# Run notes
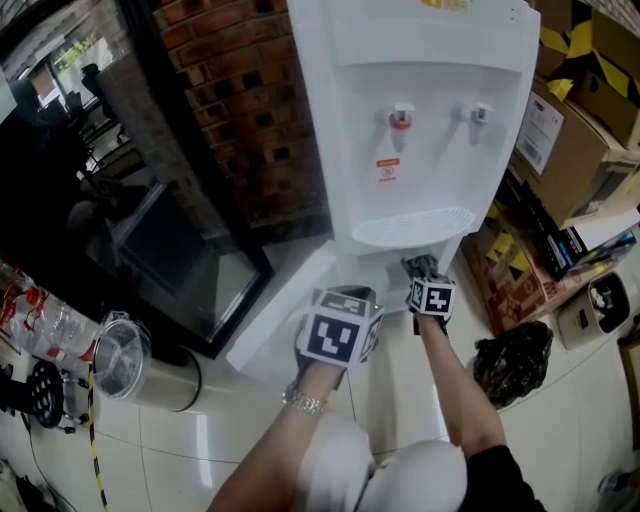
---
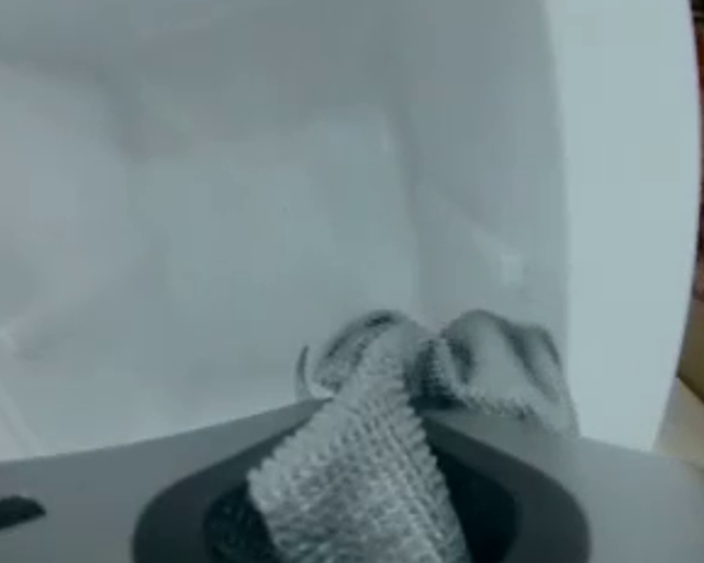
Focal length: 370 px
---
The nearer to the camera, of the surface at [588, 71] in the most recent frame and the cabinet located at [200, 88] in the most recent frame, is the surface at [588, 71] in the most recent frame.
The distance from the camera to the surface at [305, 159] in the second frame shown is 22 cm.
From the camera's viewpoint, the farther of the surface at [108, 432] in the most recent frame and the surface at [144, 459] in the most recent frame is the surface at [108, 432] in the most recent frame.
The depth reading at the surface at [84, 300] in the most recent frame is 26 cm.
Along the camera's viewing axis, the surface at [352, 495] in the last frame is 8 cm out.
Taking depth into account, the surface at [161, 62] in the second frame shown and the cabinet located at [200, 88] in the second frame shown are 3 cm apart.
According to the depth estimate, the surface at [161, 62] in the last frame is 20 cm from the camera.
